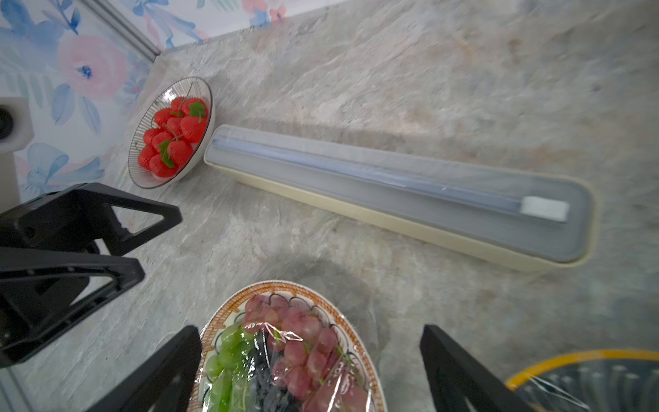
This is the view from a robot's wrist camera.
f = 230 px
Query: What about the plastic wrap seen at [282, 362], within 7 cm of the jaw tips? (Y/N)
Result: N
Query: The round grape plate seen at [280, 290] sits on which side of the fingers, left or right?
Result: left
Query: to get to the small white slider seen at [543, 208], which way does the gripper go and how far on each axis
I need it in cm. No need to be exact.
Result: right by 14, up by 2, forward by 6
Query: Work out how far the round grape plate seen at [280, 290] is from the camera's viewpoint. I need it in cm. No need to be exact. Just the number.
Result: 23
